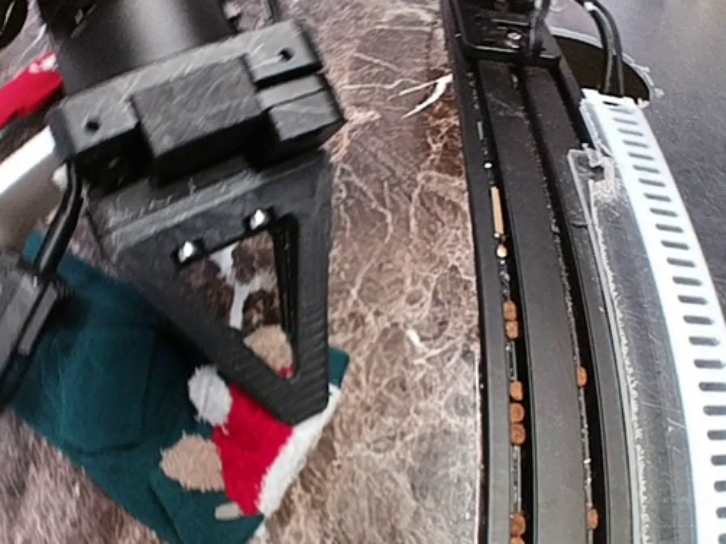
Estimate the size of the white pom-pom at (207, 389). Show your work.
Physical span ≈ 1.9 cm
Edge pixels: (196, 370), (225, 422)
Apparent span = √((225 − 196)² + (422 − 370)²) = 60 px
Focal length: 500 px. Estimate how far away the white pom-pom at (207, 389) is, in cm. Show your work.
Depth = focal length × physical span ÷ apparent span = 500 × 1.9 ÷ 60 = 15.8 cm
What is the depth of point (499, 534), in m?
0.15
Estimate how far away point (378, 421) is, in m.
0.18
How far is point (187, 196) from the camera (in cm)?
12.1
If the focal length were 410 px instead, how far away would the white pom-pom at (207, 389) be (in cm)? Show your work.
Depth = focal length × physical span ÷ apparent span = 410 × 1.9 ÷ 60 = 13.0 cm
